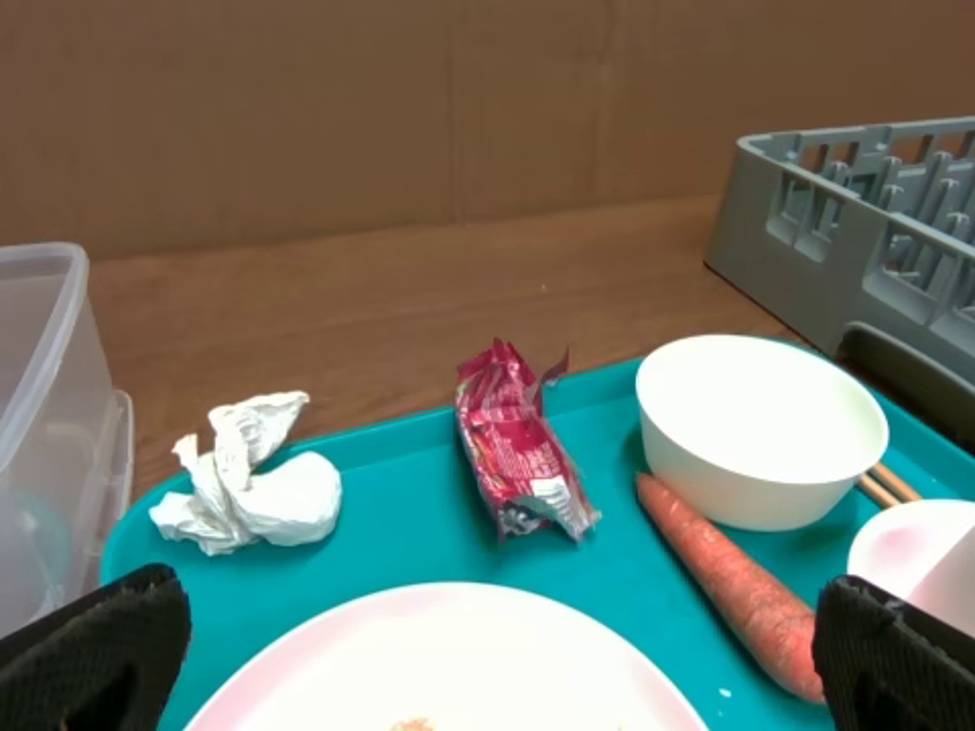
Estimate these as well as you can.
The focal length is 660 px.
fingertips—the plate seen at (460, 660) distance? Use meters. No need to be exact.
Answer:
0.17
